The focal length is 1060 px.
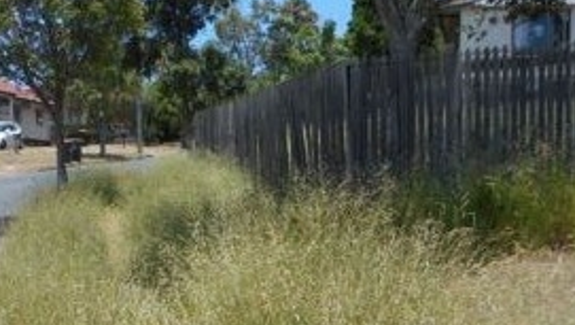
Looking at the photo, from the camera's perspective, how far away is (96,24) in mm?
18734

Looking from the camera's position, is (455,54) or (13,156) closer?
(455,54)

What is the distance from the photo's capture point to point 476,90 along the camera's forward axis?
9.14 m

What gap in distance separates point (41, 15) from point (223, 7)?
13.0 feet

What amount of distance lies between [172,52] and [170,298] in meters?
20.5

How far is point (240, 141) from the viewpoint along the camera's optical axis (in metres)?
19.7

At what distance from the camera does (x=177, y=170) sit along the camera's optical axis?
20290 millimetres

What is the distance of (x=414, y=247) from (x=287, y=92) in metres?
8.41

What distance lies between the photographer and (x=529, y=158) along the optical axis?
8.49 metres

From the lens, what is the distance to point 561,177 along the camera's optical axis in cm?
783

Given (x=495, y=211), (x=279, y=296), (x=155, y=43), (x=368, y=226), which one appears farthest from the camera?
(x=155, y=43)

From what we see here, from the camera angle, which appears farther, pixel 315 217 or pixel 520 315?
pixel 315 217

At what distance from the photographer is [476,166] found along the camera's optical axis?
29.0 feet

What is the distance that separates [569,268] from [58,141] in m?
14.9

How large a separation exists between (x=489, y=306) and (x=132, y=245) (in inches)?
223

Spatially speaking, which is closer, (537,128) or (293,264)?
(293,264)

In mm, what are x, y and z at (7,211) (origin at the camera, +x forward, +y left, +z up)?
(20944, 5518, -966)

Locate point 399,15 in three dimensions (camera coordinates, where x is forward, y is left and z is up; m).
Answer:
(10.25, -1.09, 1.41)

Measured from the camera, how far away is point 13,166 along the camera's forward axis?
145 ft

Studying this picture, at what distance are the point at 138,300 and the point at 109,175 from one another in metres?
14.2

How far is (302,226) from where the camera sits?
6560 mm

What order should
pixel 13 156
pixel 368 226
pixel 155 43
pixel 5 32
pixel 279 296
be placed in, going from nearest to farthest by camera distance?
1. pixel 279 296
2. pixel 368 226
3. pixel 5 32
4. pixel 155 43
5. pixel 13 156

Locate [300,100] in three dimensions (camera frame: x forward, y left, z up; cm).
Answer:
(1252, -15, 72)
